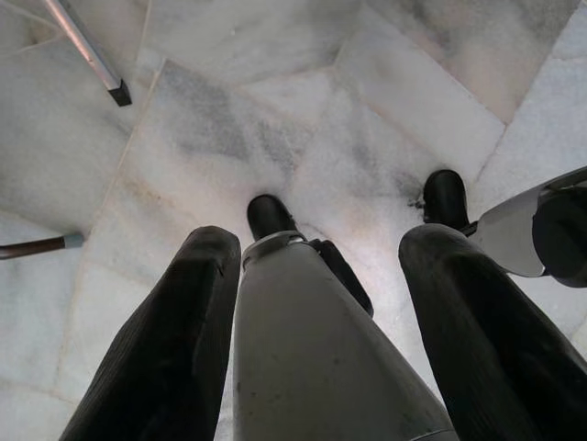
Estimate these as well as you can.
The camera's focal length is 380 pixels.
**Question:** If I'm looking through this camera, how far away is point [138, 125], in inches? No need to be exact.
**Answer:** 24 in

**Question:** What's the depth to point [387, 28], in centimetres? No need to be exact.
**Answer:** 60 cm

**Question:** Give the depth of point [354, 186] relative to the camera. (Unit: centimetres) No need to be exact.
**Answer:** 63 cm

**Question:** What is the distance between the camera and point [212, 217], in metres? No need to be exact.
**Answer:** 0.63 m

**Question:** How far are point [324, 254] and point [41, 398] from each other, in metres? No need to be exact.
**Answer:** 0.67 m

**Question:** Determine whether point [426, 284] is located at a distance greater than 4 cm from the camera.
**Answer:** yes

